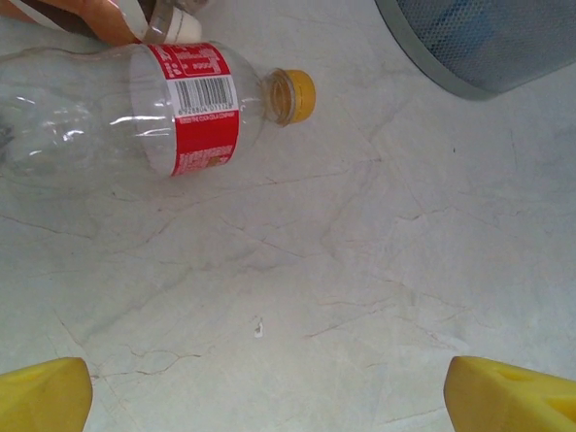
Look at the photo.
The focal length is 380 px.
Q: Suppose two copies of the red-labelled bottle at (144, 112) slid sideways at the same speed in opposite directions. Which way, right or left, is the one that exits the photo first going?
A: left
Q: From the camera's view, which way would the red-labelled bottle at (144, 112) have to be slid to move it toward the gripper, right or left?
A: right
